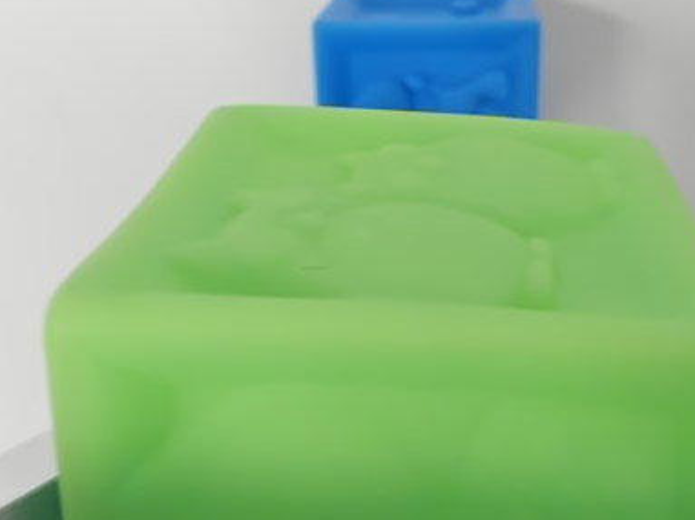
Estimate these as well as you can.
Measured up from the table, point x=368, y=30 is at 1.9 inches.
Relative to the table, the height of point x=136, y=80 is 0.0 inches.
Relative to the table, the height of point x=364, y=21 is 1.8 inches.
